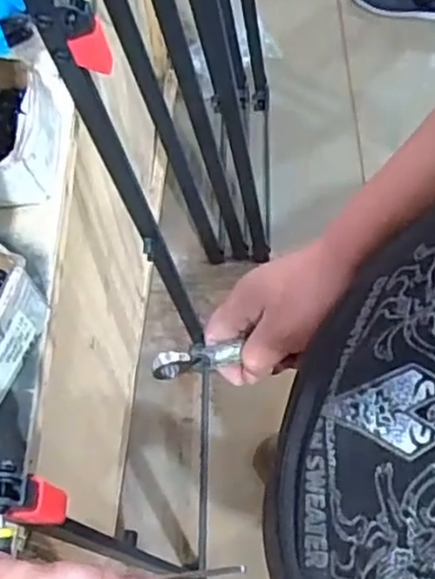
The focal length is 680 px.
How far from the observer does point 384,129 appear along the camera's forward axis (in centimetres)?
184.8

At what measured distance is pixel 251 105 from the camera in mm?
1873

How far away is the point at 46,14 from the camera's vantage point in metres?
0.735

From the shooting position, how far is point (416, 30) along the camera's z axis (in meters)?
1.995

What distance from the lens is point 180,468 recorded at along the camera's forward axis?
136.0cm

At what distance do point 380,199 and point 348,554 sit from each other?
0.235 metres

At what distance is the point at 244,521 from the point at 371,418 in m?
1.121

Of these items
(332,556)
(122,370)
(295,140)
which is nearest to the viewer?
(332,556)

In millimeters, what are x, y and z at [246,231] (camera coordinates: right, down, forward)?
(63, -128, 1527)

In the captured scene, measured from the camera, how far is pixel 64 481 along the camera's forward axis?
104.5 cm

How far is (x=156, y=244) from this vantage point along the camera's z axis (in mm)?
1112

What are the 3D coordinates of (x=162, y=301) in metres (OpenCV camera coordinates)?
(-0.125, 0.029, 1.558)

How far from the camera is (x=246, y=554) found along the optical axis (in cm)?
132.2

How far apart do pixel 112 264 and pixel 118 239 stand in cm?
11.3

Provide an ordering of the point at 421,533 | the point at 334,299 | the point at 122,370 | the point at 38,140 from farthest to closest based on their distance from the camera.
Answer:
the point at 122,370 → the point at 38,140 → the point at 334,299 → the point at 421,533

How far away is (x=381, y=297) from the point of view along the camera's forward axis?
0.333 metres

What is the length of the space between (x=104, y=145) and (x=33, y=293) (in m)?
0.328

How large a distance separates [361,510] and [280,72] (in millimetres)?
1793

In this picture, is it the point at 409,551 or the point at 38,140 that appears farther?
the point at 38,140

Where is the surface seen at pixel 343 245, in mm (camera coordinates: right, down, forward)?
(84, -29, 459)

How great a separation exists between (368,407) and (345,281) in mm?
167

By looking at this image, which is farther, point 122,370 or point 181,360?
point 122,370

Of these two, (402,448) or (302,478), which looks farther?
(302,478)
